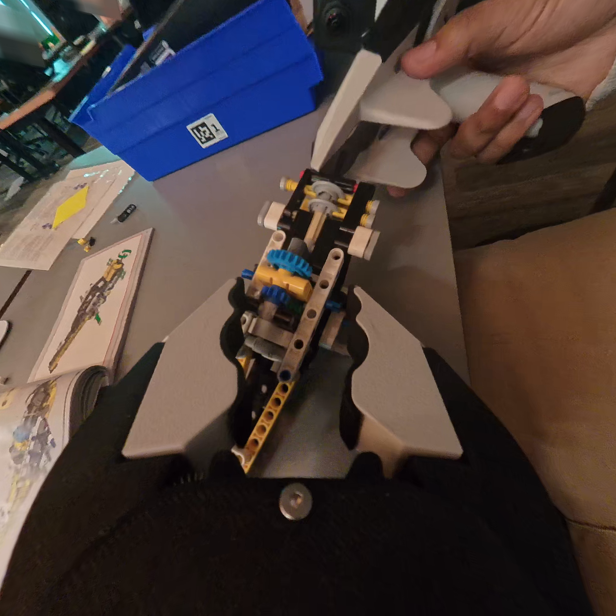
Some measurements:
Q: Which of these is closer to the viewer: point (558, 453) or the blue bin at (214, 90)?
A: point (558, 453)
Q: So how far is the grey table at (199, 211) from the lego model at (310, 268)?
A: 246 mm
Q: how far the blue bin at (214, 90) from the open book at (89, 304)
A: 276 mm
